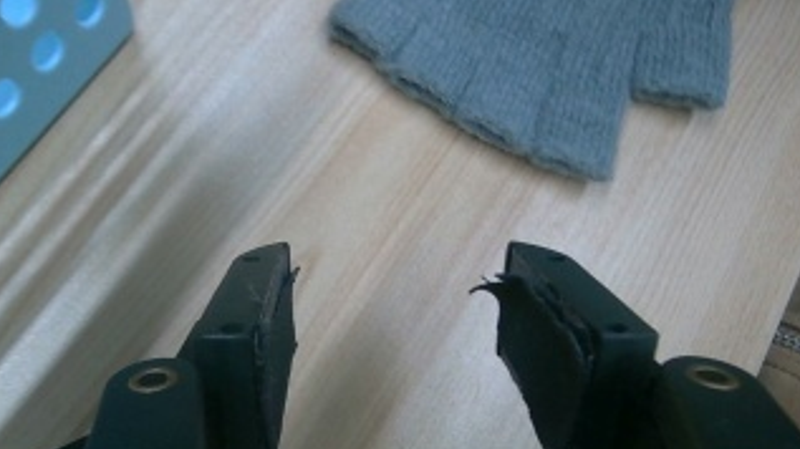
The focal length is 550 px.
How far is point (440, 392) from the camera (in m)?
0.143
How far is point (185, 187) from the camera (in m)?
0.146
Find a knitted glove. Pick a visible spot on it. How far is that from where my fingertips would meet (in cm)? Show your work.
Where the fingertips would meet: at (410, 307), depth ~ 11.2 cm
Knitted glove: at (528, 64), depth ~ 16.3 cm
Forward = object depth - fingertip depth = 16.3 - 11.2 = 5.1 cm
Right of the fingertips ~ 4.0 cm
Down from the fingertips ~ -7.2 cm
Straight-line distance = sqrt(forward**2 + right**2 + down**2) = sqrt(5.1**2 + 4.0**2 + (-7.2)**2) = 9.7 cm
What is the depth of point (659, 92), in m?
0.166
